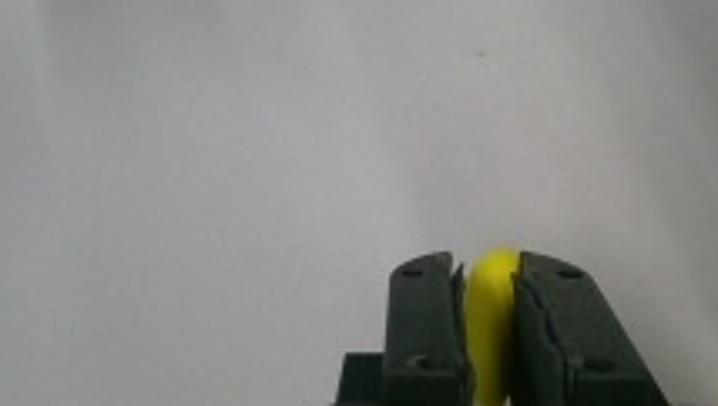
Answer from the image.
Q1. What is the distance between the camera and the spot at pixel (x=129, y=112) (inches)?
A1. Around 6.6 inches

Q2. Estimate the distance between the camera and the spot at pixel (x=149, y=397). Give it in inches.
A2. Around 5.6 inches

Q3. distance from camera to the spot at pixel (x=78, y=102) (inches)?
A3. Around 6.8 inches

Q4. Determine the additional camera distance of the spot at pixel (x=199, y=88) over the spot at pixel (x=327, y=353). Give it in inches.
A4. Around 1.2 inches

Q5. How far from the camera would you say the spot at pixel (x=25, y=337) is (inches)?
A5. Around 6.0 inches

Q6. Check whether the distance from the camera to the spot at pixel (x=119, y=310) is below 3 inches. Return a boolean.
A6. False

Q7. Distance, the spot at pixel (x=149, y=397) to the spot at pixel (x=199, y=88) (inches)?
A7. Around 2.7 inches

